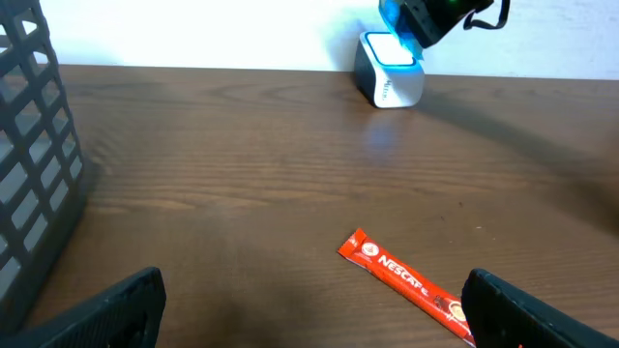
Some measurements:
Measure the sideways offset of the white barcode scanner located at <390, 76> from the jaws. Reply in plain English. Maybe 12.0 centimeters to the right.
Does the end effector have to travel left to line up with the long red snack wrapper located at <362, 251>? Nope.
